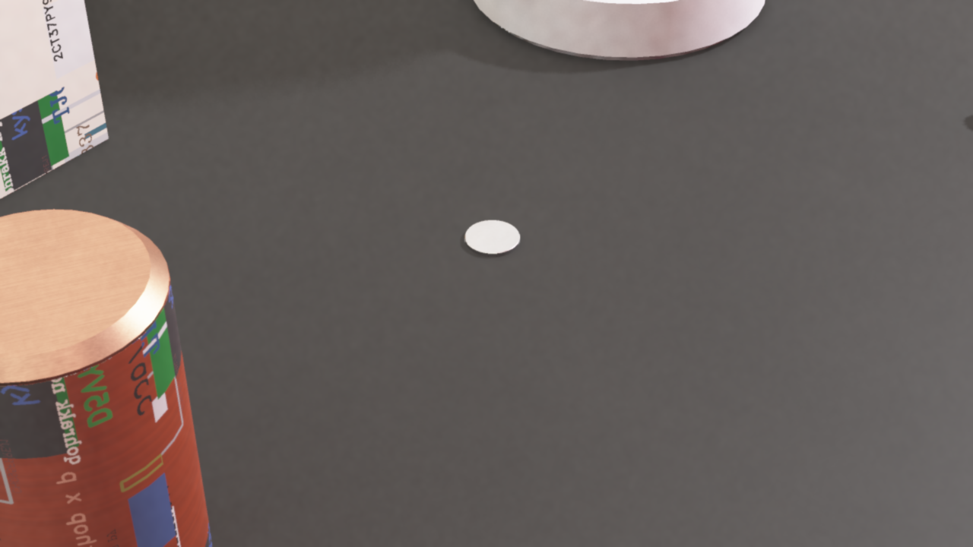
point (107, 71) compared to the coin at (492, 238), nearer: the coin at (492, 238)
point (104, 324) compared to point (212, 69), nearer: point (104, 324)
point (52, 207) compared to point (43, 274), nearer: point (43, 274)
